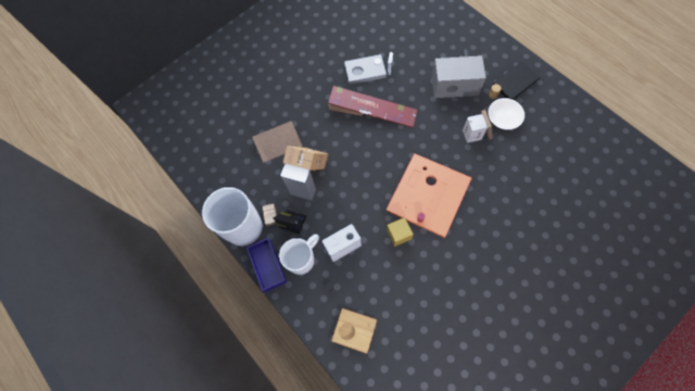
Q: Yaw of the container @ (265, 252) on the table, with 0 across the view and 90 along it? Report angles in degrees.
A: About 66 degrees.
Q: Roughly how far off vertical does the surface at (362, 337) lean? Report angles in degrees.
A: About 90 degrees.
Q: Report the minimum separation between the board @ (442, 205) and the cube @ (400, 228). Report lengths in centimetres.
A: About 1 cm.
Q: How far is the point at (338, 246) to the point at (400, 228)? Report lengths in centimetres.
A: About 17 cm.
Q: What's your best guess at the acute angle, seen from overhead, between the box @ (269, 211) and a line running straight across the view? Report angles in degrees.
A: About 77 degrees.
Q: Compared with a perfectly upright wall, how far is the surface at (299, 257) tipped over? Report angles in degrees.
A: About 90 degrees.
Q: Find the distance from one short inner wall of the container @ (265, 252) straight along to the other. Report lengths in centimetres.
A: About 12 cm.
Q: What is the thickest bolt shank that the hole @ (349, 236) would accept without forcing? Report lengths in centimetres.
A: About 2 cm.
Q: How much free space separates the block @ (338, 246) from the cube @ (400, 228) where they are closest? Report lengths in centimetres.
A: About 8 cm.
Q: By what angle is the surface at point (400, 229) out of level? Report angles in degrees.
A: About 0 degrees.
